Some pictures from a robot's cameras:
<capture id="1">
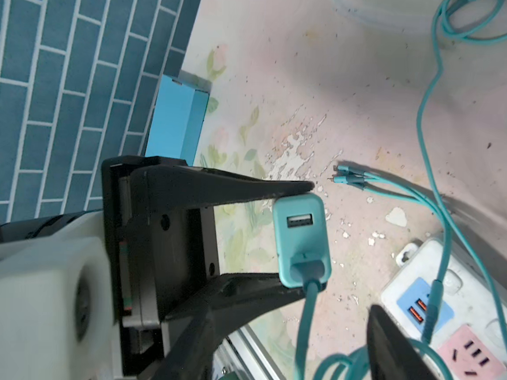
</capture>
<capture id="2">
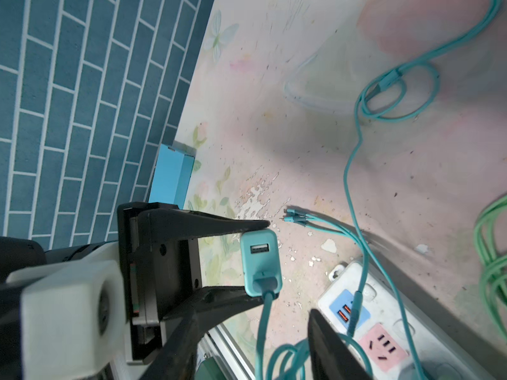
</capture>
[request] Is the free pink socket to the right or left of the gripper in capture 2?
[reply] Right.
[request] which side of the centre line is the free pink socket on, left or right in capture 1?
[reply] Right.
